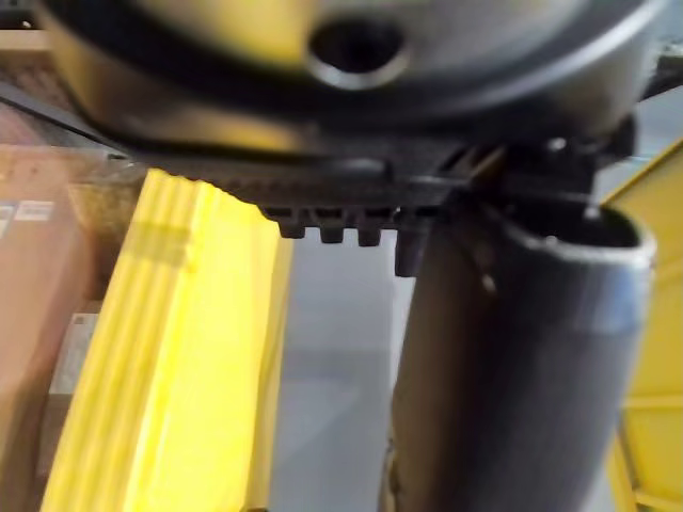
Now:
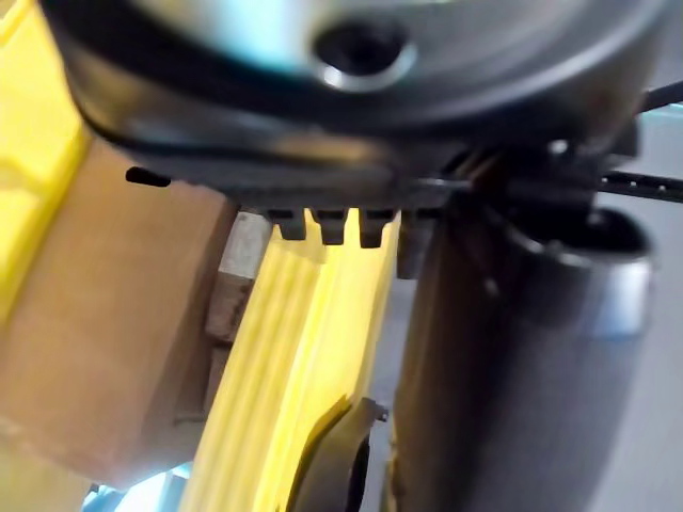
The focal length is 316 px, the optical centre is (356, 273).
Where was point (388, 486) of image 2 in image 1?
on the gripper
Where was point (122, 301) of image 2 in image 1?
out of view
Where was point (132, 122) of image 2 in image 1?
on the gripper
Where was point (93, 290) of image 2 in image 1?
out of view
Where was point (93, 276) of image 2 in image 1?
out of view
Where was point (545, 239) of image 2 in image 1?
on the gripper
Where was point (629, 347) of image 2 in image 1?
on the gripper
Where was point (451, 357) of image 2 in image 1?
on the gripper
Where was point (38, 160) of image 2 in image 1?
out of view
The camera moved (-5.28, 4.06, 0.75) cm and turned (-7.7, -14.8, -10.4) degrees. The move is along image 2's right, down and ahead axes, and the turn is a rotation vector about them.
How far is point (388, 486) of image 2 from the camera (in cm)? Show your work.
Same point in image 1: it moves with the camera, so can't triangulate
Depth: about 8.7 cm
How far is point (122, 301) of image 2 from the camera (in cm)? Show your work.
Same point in image 1: out of view, so can't triangulate
Depth: about 47.0 cm
